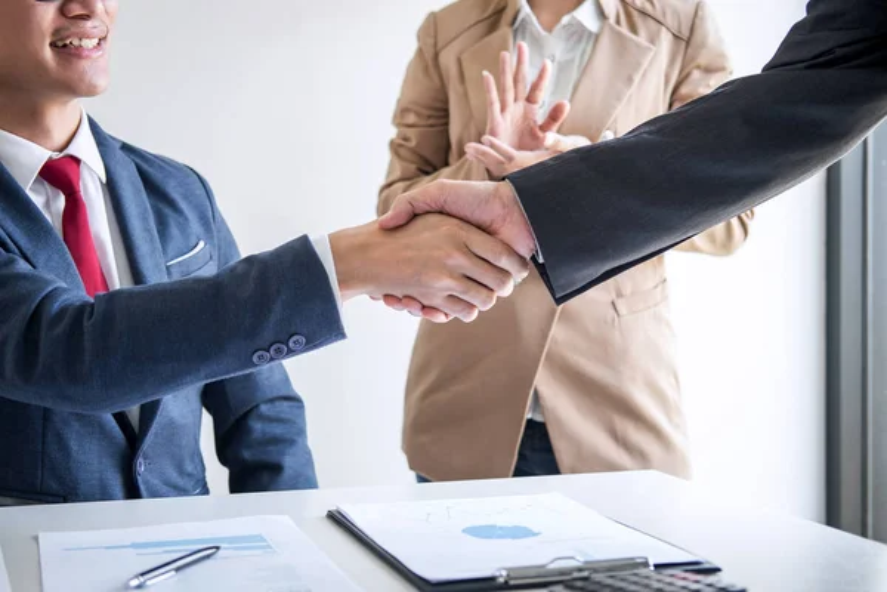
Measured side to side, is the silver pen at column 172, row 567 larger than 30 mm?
No
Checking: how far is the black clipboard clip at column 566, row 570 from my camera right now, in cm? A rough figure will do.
The camera is 139 cm from the black clipboard clip at column 566, row 570.
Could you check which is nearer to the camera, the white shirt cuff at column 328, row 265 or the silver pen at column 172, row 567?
That would be the silver pen.
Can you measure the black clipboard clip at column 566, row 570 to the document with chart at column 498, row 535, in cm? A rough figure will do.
They're about 13 cm apart.
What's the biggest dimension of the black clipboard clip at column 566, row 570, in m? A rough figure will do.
Probably 0.12 m.
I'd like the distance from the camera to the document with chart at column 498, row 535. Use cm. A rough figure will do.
Roughly 151 cm from the viewpoint.
